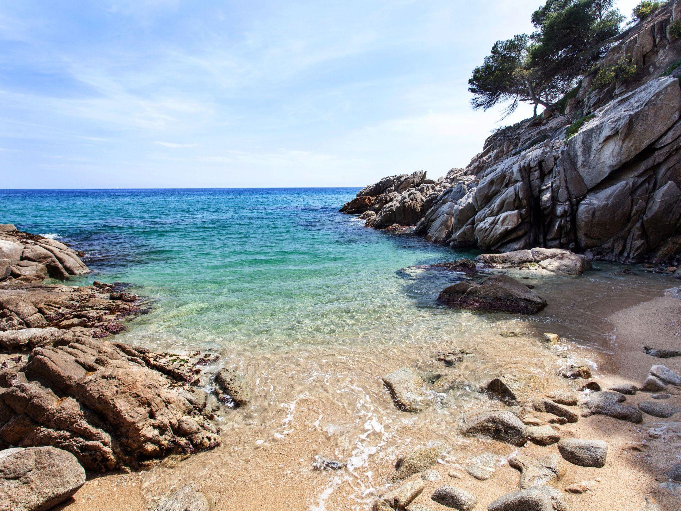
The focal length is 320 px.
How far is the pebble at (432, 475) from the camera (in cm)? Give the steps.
Opposite edges: (420, 476), (441, 476)
Physical span ~ 30.7 cm
Apparent span = 441 - 420 = 21 px
Depth = focal length * physical span / apparent span = 320 * 30.7 / 21 = 467.8 cm
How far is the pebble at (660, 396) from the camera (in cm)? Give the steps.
Opposite edges: (650, 396), (671, 396)
Physical span ~ 39.9 cm
Apparent span = 671 - 650 = 21 px
Depth = focal length * physical span / apparent span = 320 * 39.9 / 21 = 608.0 cm
